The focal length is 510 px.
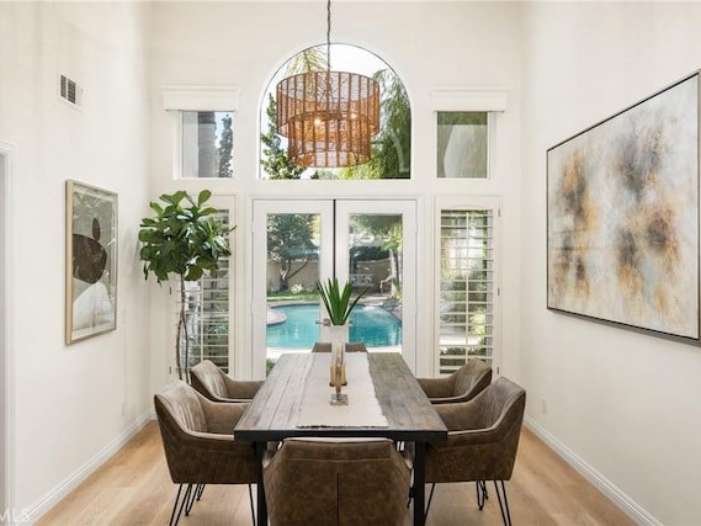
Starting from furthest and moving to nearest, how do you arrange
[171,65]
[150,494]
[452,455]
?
1. [171,65]
2. [150,494]
3. [452,455]

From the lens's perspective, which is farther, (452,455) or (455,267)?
(455,267)

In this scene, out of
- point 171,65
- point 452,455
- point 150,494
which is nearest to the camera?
point 452,455

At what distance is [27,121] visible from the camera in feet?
9.22

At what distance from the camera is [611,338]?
3.22 metres

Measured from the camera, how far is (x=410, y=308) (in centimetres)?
487

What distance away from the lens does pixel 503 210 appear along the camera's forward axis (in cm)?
483

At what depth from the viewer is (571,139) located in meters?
3.70

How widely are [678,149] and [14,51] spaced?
343 centimetres

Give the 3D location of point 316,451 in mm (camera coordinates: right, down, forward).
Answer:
(-131, 713, 1946)

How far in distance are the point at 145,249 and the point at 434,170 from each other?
105 inches

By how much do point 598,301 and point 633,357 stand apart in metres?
0.45

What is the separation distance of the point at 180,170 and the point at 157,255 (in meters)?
1.11

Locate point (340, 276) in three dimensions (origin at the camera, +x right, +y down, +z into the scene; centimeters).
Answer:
(-9, 13, 484)

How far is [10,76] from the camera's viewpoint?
104 inches

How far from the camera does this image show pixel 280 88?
122 inches

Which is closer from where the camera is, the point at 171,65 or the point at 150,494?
the point at 150,494

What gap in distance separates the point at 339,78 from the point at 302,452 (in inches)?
80.1

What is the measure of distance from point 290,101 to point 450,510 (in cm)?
259

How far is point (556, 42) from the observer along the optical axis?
13.3 ft

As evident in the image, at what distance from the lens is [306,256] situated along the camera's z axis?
16.0 feet

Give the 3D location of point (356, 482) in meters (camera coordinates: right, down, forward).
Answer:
(0.02, 0.83, 1.96)

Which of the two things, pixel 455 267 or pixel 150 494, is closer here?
pixel 150 494
